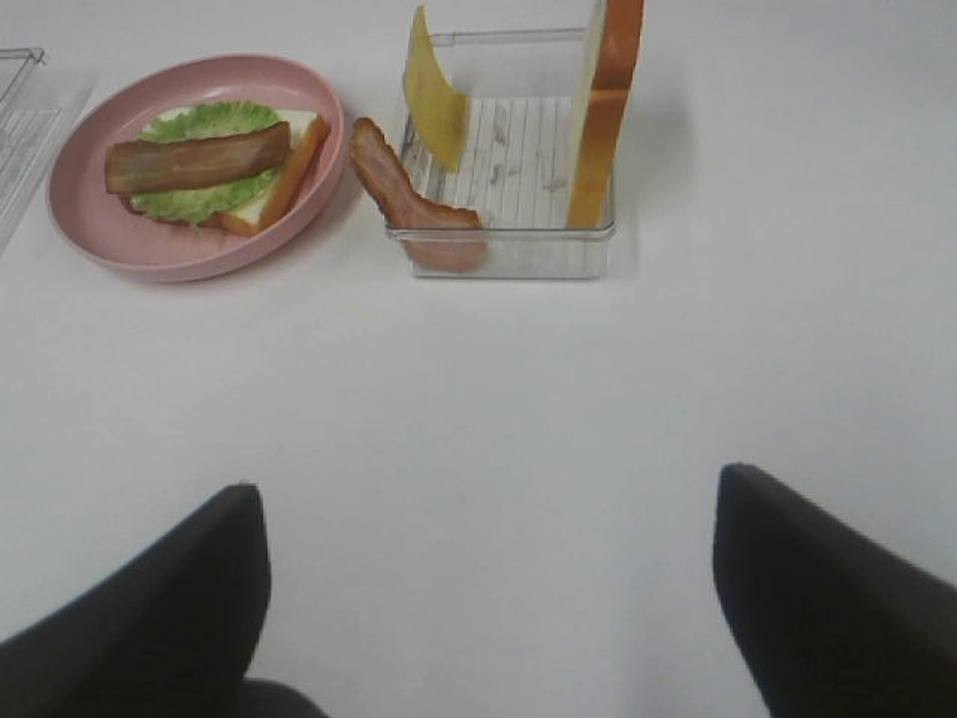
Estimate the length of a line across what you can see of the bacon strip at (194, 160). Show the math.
Actual span ~ 12.3 cm
Endpoints: (106, 172), (288, 149)
Span in pixels = sqrt((288 - 106)**2 + (172 - 149)**2) = 183 px
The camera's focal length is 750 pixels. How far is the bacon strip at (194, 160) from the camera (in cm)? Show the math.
Depth = focal length * actual span / span in pixels = 750 * 12.3 / 183 = 50.4 cm
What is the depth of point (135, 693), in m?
0.08
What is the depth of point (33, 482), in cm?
41.7
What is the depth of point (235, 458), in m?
0.41
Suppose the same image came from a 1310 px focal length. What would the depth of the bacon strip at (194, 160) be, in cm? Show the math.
Depth = focal length * actual span / span in pixels = 1310 * 12.3 / 183 = 88.0 cm
